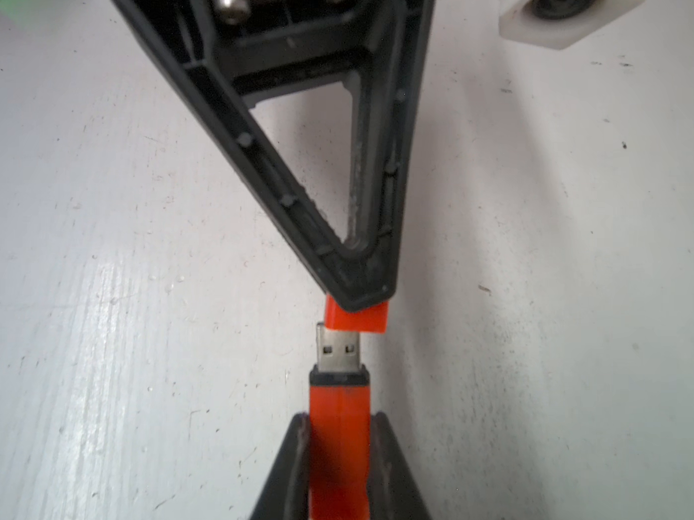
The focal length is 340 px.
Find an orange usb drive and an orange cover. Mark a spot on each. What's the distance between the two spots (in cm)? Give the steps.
Orange usb drive: pixel (339, 457), depth ≈ 9.0 cm
Orange cover: pixel (358, 320), depth ≈ 8.9 cm
Offset in the image plane ≈ 3.5 cm
Depth offset = 9.0 - 8.9 = 0.1 cm
Total distance = √(offset in the image plane² + depth offset²) = √(3.5² + 0.1²) = 3.5 cm
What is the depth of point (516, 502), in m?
0.165
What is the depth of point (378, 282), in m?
0.085
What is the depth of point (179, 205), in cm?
17.9
